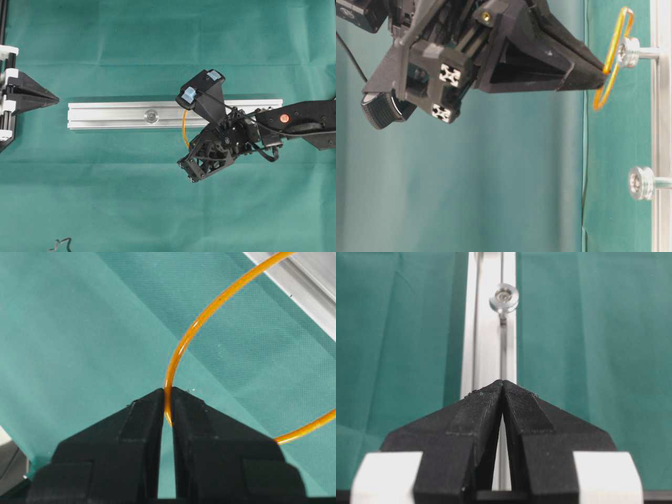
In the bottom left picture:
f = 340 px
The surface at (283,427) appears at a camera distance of 28.3 centimeters.
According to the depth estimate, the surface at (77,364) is 34.0 centimeters from the camera.
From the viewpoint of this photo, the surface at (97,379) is 33.6 centimeters away.
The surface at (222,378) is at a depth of 29.0 centimeters.
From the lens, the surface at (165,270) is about 28.1 centimeters away.
